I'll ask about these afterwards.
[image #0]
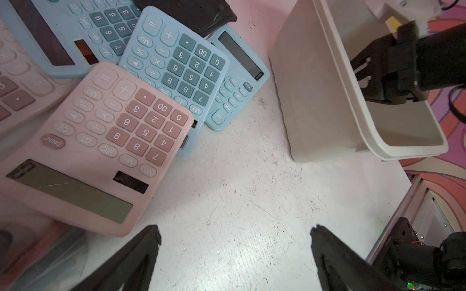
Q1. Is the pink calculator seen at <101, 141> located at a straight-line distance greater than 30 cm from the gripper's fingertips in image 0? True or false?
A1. false

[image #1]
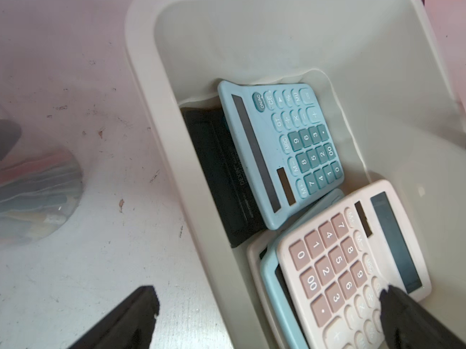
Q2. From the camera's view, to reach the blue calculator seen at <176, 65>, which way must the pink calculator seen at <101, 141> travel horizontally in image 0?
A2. right

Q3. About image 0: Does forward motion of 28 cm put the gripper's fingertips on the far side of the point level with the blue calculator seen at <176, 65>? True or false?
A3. true

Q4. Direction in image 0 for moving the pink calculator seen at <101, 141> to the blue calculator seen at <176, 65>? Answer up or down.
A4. up

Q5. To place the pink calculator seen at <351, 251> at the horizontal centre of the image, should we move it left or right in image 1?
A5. left

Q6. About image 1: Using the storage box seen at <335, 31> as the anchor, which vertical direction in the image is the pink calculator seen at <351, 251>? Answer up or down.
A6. down

